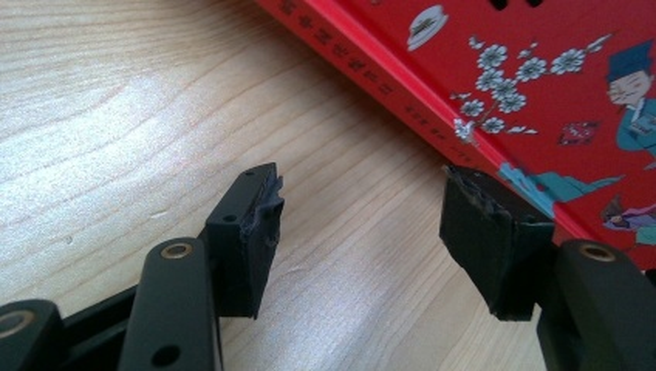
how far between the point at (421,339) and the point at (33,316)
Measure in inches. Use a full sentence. The straight-line distance between the point at (421,339) and the point at (33,316) is 4.8 in.
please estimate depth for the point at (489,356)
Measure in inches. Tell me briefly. The point at (489,356) sits 5.9 in from the camera.
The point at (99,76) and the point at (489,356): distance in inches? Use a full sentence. The segment joining the point at (99,76) and the point at (489,356) has a length of 7.2 in.
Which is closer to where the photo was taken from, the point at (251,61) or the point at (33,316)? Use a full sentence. Of the two, the point at (251,61) and the point at (33,316), the one nearest the camera is the point at (33,316).
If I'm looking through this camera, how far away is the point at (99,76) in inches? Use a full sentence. The estimated depth of the point at (99,76) from the camera is 3.5 in.
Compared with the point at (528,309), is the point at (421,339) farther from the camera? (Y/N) Y
